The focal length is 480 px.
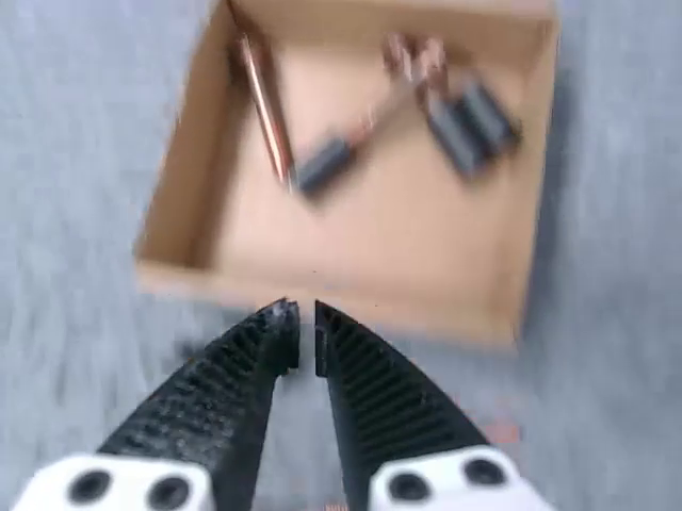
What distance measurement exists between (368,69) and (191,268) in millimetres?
132

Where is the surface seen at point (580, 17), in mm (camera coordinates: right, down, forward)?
(117, -110, 231)

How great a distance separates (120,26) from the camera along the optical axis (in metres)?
0.269

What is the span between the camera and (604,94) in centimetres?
22.2

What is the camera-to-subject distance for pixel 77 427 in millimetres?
231

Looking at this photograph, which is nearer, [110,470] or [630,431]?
[110,470]

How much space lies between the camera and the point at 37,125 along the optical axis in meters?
0.265

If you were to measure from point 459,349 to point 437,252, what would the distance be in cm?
4.4

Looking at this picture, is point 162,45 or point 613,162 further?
point 162,45

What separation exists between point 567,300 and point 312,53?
0.171 meters

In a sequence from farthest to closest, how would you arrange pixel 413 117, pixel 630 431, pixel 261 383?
pixel 413 117, pixel 630 431, pixel 261 383

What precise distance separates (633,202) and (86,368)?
26.3cm

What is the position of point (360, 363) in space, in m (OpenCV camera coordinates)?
(0.006, 0.026, 0.109)

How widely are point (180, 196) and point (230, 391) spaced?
14.5 cm

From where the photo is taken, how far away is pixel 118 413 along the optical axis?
0.752 feet

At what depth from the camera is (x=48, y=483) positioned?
71mm

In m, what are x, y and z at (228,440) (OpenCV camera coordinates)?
(-0.019, 0.034, 0.085)

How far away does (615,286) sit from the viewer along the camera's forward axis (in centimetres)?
20.6

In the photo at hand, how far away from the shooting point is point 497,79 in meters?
0.231

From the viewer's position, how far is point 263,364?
109 millimetres

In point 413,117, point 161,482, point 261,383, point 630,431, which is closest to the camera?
point 161,482

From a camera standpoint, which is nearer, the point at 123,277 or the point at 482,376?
the point at 482,376

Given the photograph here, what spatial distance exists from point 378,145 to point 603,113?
10.2 centimetres
